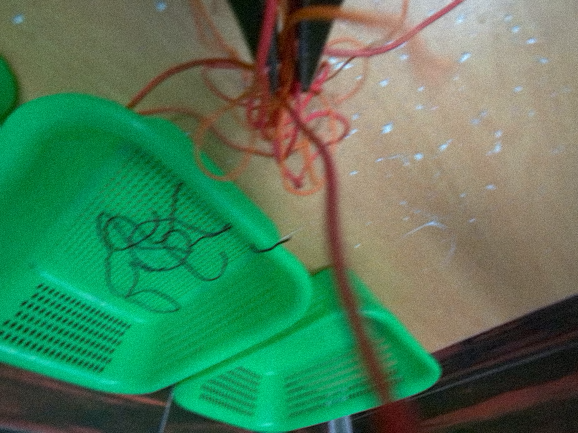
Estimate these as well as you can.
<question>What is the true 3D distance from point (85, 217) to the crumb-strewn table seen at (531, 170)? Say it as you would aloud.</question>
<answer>fifty-two centimetres</answer>
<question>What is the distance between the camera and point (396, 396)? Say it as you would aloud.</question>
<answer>thirty-nine centimetres</answer>
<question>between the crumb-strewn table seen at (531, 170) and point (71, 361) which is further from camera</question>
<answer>point (71, 361)</answer>
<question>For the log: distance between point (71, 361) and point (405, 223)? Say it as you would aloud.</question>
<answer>forty-nine centimetres</answer>
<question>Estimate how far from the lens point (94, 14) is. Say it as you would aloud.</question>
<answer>nineteen centimetres</answer>
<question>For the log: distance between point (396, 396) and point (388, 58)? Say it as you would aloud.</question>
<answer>forty-five centimetres</answer>
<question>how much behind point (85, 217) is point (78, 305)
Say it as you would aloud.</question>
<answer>seven centimetres</answer>
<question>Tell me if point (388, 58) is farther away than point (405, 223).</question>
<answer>no</answer>
